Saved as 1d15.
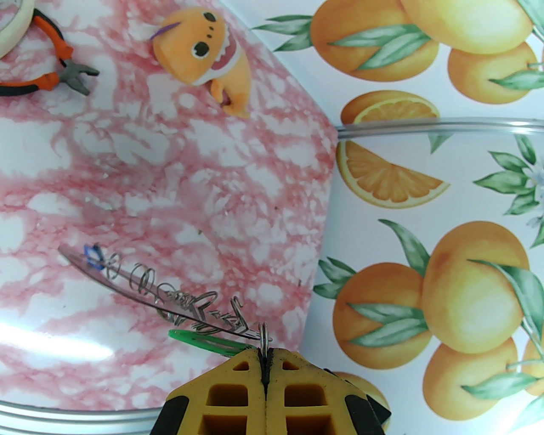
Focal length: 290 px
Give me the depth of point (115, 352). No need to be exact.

About 30 cm.

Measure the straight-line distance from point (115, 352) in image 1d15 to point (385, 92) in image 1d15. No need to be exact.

About 76 cm.

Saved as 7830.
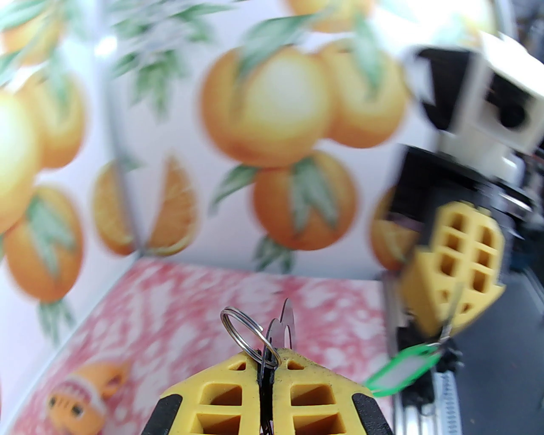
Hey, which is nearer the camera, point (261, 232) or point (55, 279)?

Point (55, 279).

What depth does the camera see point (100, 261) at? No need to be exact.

About 68 cm.

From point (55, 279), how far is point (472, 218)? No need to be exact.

About 73 cm.

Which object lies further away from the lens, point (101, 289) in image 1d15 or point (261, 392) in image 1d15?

Point (101, 289) in image 1d15.

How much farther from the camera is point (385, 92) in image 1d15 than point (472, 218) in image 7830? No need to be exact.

50 cm.

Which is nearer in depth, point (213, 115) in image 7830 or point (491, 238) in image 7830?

Point (491, 238) in image 7830.

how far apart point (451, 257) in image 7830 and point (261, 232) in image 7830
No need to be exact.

About 65 cm.

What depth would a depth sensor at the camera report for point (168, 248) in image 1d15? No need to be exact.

About 38 cm.

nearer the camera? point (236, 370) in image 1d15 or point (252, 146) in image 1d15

Point (236, 370) in image 1d15.

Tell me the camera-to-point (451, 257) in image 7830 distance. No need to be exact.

About 11 cm.

